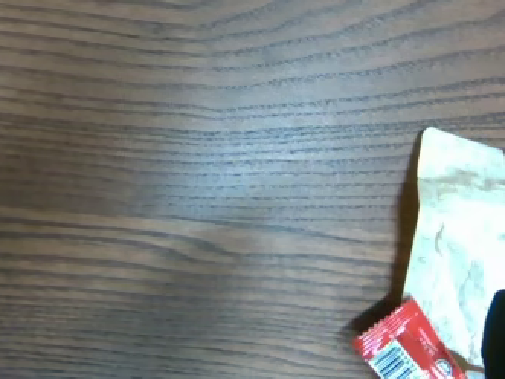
What's the distance to the red packet from the camera position (cm)? A rough figure will do. Digits only.
21
how much left or right till im lined up with the red packet
[cm] A rough figure will do. Digits only. Count right as positive.
+8
